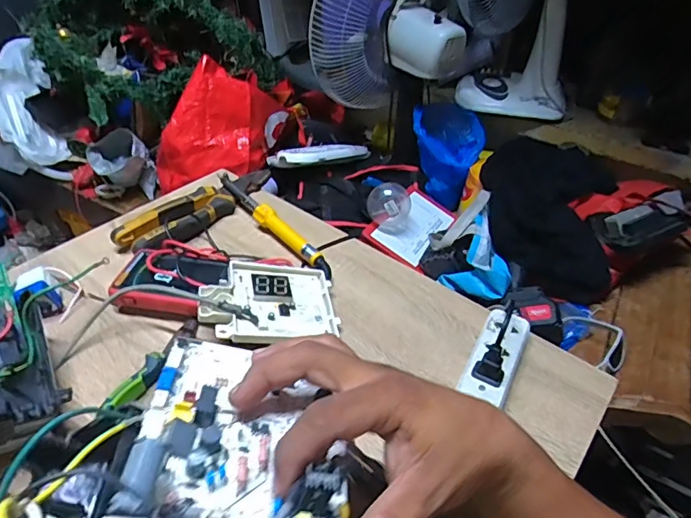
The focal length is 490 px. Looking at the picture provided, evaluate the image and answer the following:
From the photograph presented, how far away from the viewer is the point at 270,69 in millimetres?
1188

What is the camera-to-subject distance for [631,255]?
3.370 ft

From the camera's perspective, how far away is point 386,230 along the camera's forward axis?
106.3 cm

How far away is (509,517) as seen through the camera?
1.017 ft

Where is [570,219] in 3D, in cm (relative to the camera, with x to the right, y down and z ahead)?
(44.5, -7.8, 95.3)

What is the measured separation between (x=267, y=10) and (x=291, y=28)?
75 mm

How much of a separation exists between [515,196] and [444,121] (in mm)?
304

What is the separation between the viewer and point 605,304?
37.06 inches

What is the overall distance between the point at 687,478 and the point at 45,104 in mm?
1714

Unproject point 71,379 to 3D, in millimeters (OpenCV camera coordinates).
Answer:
(-255, 112, 465)

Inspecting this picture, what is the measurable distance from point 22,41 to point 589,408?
4.817ft

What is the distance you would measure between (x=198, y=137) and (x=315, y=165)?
28.0 centimetres

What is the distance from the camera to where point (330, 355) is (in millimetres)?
298

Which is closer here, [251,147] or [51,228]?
[251,147]

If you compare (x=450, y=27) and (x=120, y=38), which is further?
(x=120, y=38)

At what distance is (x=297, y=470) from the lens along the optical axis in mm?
252

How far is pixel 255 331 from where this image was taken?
0.465 metres

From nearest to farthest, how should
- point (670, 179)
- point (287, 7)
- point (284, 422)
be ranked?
point (284, 422) → point (670, 179) → point (287, 7)

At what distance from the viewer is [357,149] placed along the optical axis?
1.276 meters

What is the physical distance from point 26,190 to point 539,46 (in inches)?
57.87

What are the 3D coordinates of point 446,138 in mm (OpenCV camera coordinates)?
(245, -293, 1182)

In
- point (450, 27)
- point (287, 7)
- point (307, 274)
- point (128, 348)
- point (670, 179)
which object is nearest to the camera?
point (128, 348)

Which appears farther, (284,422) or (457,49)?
(457,49)
